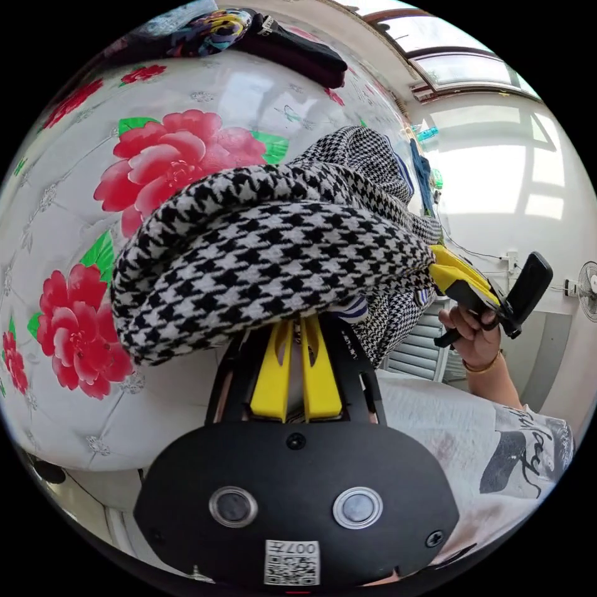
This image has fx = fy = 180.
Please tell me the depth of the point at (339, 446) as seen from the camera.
42 millimetres

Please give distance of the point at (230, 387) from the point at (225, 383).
4 millimetres

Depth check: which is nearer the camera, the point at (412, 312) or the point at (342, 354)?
the point at (342, 354)

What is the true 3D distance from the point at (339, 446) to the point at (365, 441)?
9 millimetres

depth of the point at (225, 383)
68 millimetres

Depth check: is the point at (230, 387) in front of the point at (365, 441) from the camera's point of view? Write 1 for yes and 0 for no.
0

